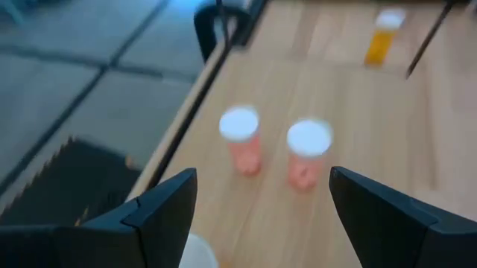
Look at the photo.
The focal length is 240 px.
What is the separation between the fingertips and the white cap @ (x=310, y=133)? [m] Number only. 0.055
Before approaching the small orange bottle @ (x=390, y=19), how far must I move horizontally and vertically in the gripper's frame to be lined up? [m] right: 0.161 / up: 0.088
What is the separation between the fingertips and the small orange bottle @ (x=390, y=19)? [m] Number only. 0.277
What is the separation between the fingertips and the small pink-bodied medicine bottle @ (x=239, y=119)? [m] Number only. 0.061
